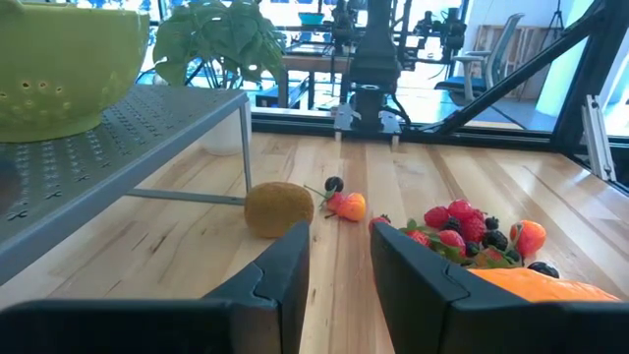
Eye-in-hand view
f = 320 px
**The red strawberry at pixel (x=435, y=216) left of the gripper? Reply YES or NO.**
NO.

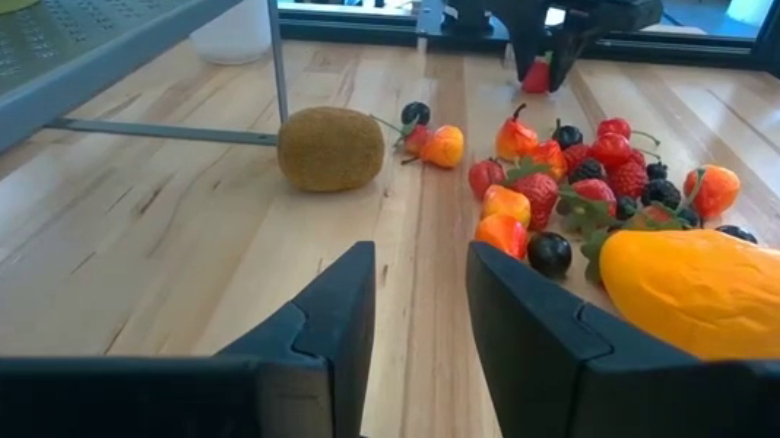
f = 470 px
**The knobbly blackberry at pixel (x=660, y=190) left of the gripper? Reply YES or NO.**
NO.

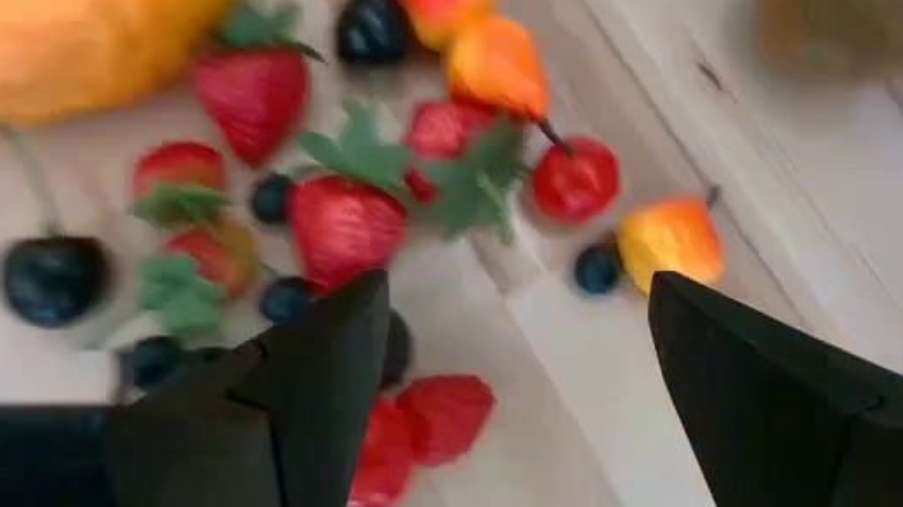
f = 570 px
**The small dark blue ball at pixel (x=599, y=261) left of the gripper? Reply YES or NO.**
NO.

